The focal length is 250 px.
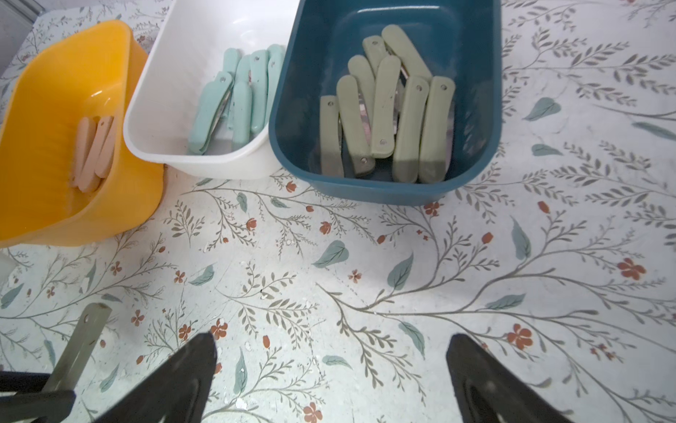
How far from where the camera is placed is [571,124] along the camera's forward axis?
0.22 meters

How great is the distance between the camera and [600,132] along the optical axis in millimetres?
212

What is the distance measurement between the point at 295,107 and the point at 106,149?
0.873 feet

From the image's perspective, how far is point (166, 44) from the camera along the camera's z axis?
0.860ft

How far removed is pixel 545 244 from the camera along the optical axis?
0.20 meters

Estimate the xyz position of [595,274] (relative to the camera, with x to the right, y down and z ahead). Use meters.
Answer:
(0.189, 0.043, 0.185)

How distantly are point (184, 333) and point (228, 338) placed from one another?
47 mm

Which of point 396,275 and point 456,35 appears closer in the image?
point 396,275

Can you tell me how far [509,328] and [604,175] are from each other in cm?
14.0

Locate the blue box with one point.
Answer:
(364, 192)

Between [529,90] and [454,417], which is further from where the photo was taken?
[529,90]

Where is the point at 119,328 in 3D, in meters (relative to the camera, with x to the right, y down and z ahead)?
(-0.221, 0.109, 0.242)

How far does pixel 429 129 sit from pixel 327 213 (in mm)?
118

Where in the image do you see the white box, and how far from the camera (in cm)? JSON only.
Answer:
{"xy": [197, 161], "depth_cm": 20.1}

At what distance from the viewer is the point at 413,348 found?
0.19 metres

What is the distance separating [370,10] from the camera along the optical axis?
0.936 ft

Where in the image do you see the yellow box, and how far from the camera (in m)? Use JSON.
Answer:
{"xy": [41, 208], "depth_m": 0.273}

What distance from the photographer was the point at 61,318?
258mm

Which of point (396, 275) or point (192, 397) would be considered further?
point (396, 275)

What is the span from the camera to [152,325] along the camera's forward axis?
23.7cm
